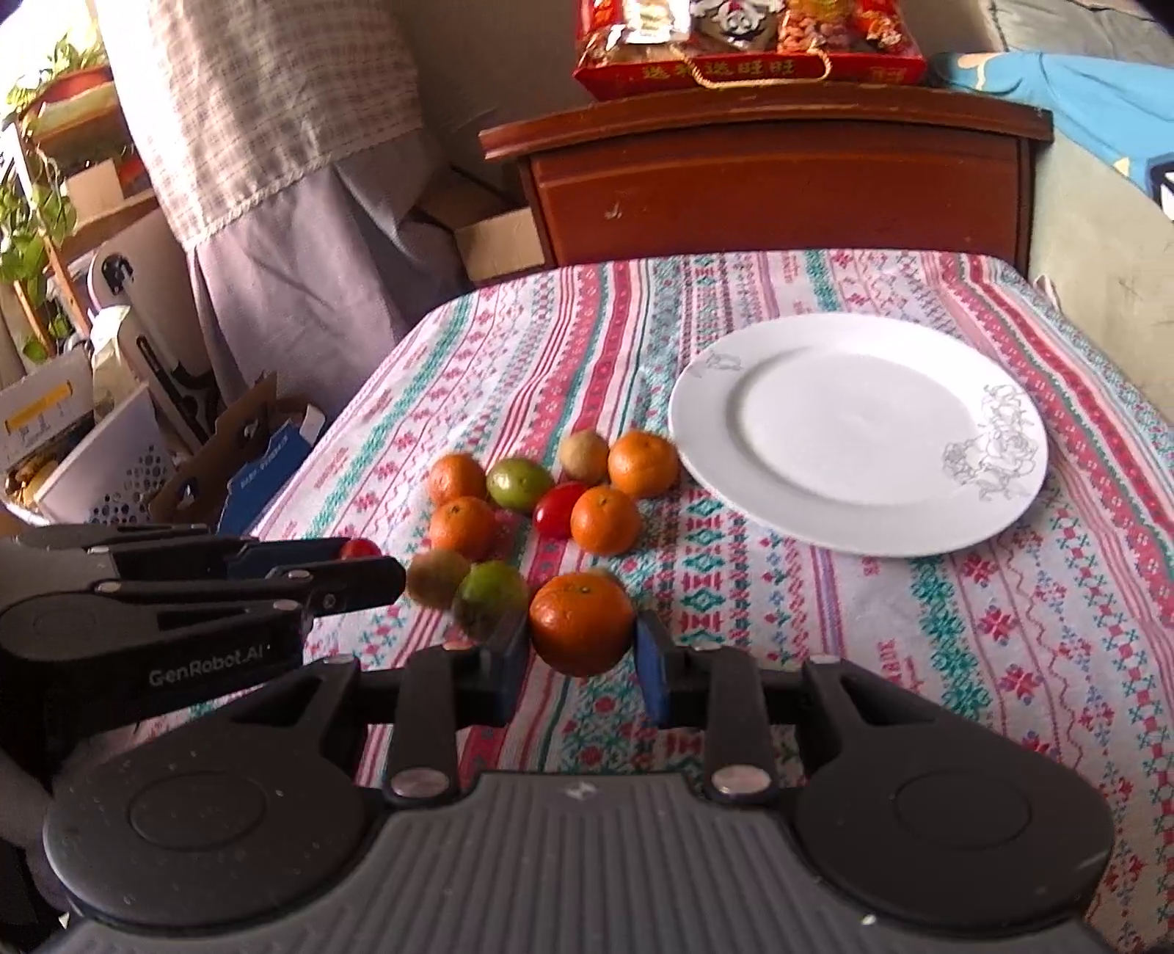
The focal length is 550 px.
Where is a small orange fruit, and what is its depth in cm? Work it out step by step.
Location: (580, 617)
Edge pixels: (582, 572), (582, 676)
Apparent size = 676 − 572 = 104 px
True size ≈ 2.7 cm
Distance = focal length × true size ÷ apparent size = 550 × 2.7 ÷ 104 = 14.3 cm
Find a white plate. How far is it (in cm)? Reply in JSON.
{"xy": [870, 435], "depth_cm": 24.7}
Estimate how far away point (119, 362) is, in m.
0.484
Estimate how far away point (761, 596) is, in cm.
20.0
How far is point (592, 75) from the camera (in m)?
0.498
